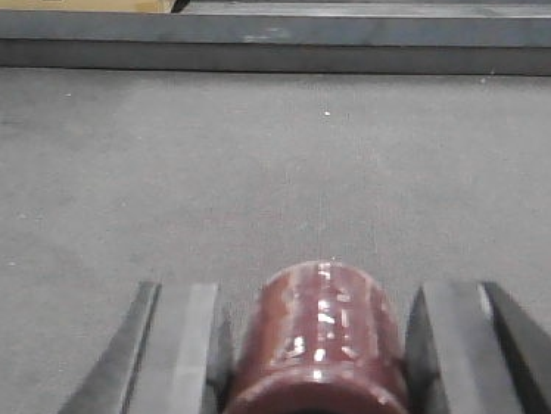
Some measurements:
Say the depth of the felted desk located at [288, 161]. I need it in metres. Reply in plain English.
Answer: That's 0.71 m.
When you look at this picture and think about how far things are from the camera, which would you say is nearer, the glossy maroon capacitor located at [320, 376] or the spot at pixel [273, 123]? Reply in plain English.
Answer: The nearer one is the glossy maroon capacitor located at [320, 376].
When you look at this picture and think about how far things are from the camera, which would you say is nearer, the spot at pixel [422, 143] or the spot at pixel [382, 47]? Reply in plain English.
Answer: the spot at pixel [422, 143]
How far does the camera sit from the spot at pixel [171, 152] (metres)? Reply in plain English.
Answer: It's roughly 0.74 m from the lens.
How far from the felted desk located at [288, 161] is the glossy maroon capacitor located at [320, 376] (metres)? Reply in plain English.
Answer: Close to 0.62 m.
farther from camera: the spot at pixel [78, 15] or the spot at pixel [13, 179]? Reply in plain English.
Answer: The spot at pixel [78, 15] is further away.
